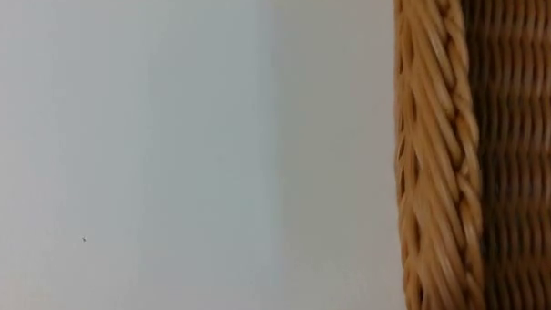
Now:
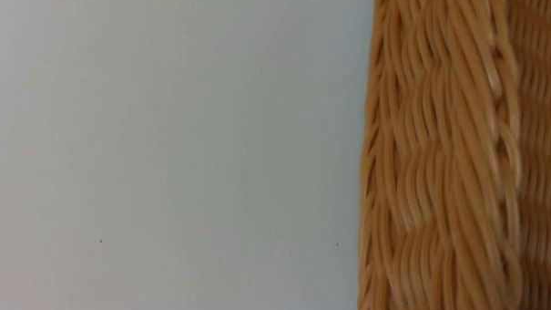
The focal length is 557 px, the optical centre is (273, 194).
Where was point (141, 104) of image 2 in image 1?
[109, 47]
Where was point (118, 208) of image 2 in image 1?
[101, 191]
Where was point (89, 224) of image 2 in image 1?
[65, 220]
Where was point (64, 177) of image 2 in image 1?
[21, 165]
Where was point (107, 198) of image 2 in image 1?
[84, 181]
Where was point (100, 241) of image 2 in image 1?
[84, 238]
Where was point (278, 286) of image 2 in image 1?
[342, 254]
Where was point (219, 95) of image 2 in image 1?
[217, 8]
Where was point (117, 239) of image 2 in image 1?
[105, 232]
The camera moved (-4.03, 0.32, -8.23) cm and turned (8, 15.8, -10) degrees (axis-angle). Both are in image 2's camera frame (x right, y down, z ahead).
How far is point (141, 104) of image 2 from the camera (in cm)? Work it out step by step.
In image 1: (109, 47)
Lens distortion: small
Without the rotation = (109, 47) rotated by (-8, -15.8, 10) degrees = (-43, 73)
Parallax in x = -43 - 141 = -184 px
Pixels from centre = -43 - 273 = -316 px
Depth = (focal length × move right - pixels from centre × move ahead) / parallax = (557 × (-4.03) - (-316) × (-8.23)) / (-184) = (-2244.71 - 2600.68) / (-184) = -4845.39 / (-184) = 26.3 cm
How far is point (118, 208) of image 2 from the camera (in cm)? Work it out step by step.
In image 1: (101, 191)
Lens distortion: small
Without the rotation = (101, 191) rotated by (-8, -15.8, 10) degrees = (-93, 225)
Parallax in x = -93 - 118 = -211 px
Pixels from centre = -93 - 273 = -366 px
Depth = (focal length × move right - pixels from centre × move ahead) / parallax = (557 × (-4.03) - (-366) × (-8.23)) / (-211) = (-2244.71 - 3012.18) / (-211) = -5256.89 / (-211) = 24.9 cm
